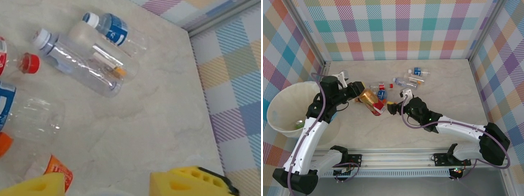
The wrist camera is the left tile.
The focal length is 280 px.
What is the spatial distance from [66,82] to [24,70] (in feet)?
0.336

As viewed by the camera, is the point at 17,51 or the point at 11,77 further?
the point at 11,77

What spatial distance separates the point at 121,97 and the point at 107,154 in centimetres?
13.3

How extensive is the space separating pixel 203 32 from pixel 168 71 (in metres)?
0.277

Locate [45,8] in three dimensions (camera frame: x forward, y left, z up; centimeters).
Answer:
(51.5, 16.1, 17.1)

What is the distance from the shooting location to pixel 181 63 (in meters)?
0.858

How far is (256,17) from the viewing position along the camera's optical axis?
2.838ft

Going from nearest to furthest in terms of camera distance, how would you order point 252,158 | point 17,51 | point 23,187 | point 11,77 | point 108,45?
point 23,187 < point 17,51 < point 11,77 < point 108,45 < point 252,158

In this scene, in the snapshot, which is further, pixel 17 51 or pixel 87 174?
pixel 87 174

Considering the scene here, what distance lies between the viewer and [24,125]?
35.0cm

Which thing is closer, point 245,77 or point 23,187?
point 23,187

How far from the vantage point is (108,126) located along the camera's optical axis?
1.779ft

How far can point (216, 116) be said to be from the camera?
35.96 inches

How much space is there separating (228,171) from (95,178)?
523 mm

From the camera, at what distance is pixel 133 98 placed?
62.9 centimetres

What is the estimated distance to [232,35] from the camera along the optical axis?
2.986 ft

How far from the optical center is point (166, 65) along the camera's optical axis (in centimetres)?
78.5

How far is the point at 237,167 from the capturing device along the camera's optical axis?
33.49 inches

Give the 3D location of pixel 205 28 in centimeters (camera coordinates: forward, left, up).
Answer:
(95.0, -24.7, 23.0)

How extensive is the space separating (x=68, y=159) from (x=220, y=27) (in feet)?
2.323

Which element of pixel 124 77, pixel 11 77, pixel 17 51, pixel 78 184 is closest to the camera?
pixel 17 51

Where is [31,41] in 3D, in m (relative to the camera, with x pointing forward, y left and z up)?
(0.456, 0.165, 0.094)

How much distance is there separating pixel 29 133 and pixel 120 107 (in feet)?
0.840
